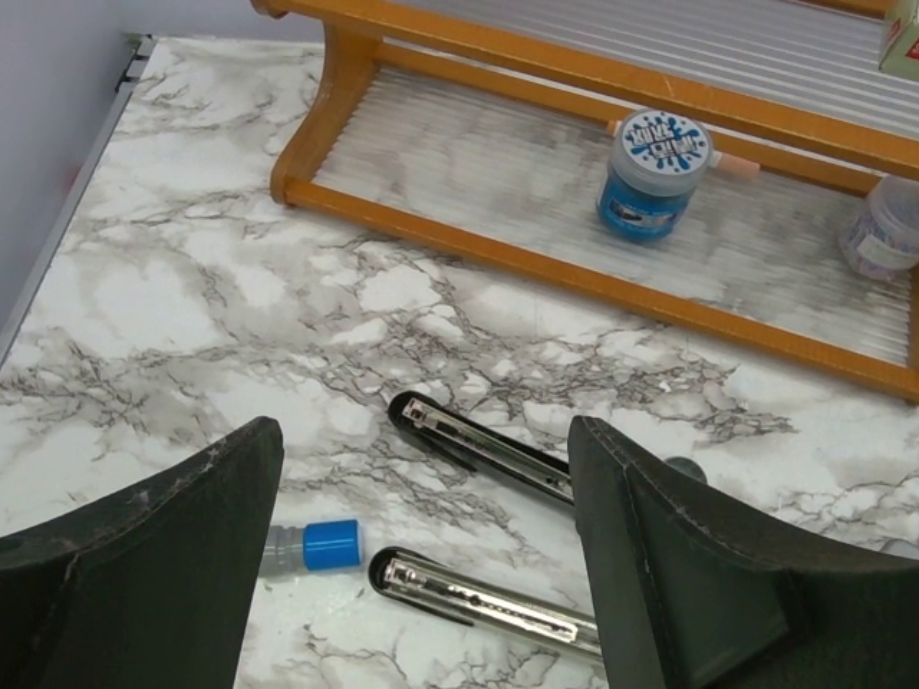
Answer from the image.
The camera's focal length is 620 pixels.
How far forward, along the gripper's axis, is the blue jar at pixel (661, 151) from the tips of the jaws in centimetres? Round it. 29
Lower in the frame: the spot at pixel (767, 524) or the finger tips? the spot at pixel (767, 524)
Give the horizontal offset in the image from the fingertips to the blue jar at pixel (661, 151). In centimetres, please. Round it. 15 to the right
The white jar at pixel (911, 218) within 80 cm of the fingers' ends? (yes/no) yes
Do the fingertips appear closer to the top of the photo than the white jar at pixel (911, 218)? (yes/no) no
